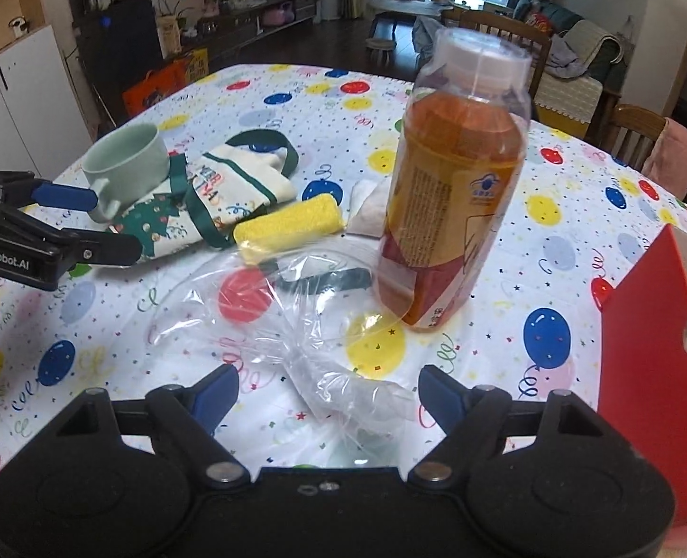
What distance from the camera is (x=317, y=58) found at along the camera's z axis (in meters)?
2.56

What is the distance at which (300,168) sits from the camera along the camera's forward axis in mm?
348

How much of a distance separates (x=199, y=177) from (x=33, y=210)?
0.28 m

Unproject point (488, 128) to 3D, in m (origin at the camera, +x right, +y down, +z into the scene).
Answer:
(0.060, -0.063, 0.129)

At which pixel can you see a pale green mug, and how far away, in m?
[127,164], 0.247 m

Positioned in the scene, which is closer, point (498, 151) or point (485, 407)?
point (485, 407)

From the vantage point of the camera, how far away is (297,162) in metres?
0.34

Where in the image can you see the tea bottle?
[457,192]

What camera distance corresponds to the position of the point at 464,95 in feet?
0.41

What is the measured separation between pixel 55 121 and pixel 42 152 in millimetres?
184

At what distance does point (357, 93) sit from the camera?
469mm

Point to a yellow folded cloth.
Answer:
(288, 223)

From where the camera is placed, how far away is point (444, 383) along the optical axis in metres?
0.12

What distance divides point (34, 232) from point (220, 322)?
14.2 centimetres

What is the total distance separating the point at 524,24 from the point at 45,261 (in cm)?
178.1

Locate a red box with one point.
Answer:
[656,344]

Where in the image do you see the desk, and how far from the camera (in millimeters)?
(552, 259), 281 millimeters

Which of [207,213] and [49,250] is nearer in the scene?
[49,250]

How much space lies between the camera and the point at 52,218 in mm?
314

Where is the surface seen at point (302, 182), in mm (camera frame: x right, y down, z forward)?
(-39, -93, 332)

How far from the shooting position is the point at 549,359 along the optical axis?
223mm

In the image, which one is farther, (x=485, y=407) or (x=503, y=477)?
(x=485, y=407)

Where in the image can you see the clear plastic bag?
(291, 344)
